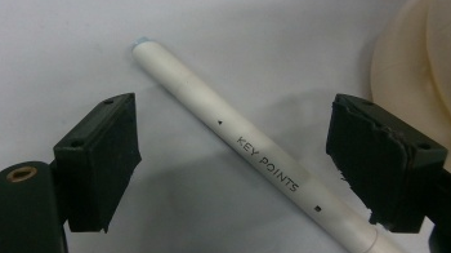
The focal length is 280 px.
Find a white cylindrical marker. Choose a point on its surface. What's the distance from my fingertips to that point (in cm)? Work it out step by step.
Where the fingertips would meet: at (231, 121), depth ≈ 11.4 cm
White cylindrical marker: at (352, 231), depth ≈ 9.8 cm
Forward = object depth - fingertip depth = 9.8 - 11.4 = -1.6 cm
Right of the fingertips ≈ 4.1 cm
Down from the fingertips ≈ 3.8 cm
Distance = √(forward² + right² + down²) = √((-1.6)² + 4.1² + 3.8²) = 5.8 cm
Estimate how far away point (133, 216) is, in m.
0.110
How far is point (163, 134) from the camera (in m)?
0.120
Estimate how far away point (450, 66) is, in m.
0.078
